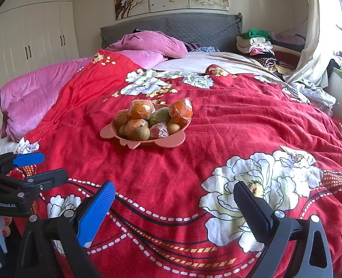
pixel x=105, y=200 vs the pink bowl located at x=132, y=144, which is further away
the pink bowl located at x=132, y=144
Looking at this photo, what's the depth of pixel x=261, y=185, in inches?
5.5 inches
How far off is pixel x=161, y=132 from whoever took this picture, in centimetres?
23.0 centimetres
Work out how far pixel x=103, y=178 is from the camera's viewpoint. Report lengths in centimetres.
18.9 centimetres
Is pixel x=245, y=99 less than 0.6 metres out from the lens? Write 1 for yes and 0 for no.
1
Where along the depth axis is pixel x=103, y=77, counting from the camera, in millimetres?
476 millimetres
